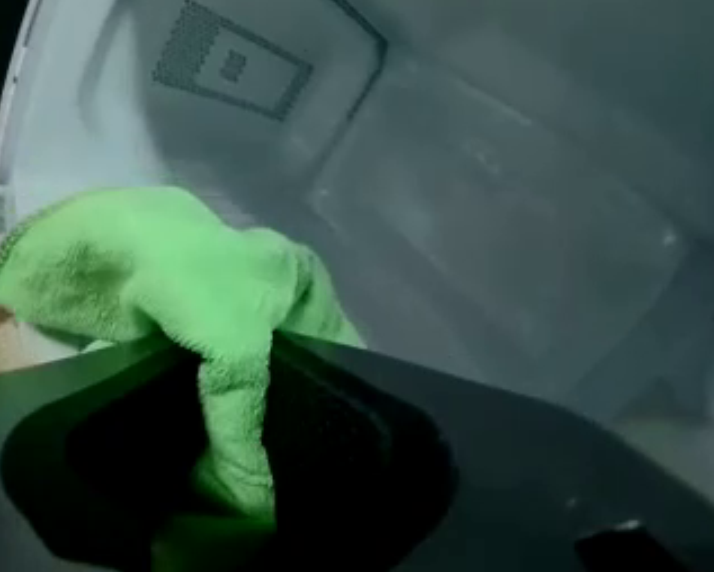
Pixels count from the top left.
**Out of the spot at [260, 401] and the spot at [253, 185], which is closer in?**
the spot at [260, 401]

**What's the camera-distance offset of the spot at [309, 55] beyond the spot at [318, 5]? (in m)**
0.049 meters

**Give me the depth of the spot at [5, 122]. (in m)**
0.087 meters

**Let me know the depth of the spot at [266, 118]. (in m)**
0.247 meters

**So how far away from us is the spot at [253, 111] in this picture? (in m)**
0.230 meters

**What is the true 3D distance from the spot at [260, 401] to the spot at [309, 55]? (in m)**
0.244 meters

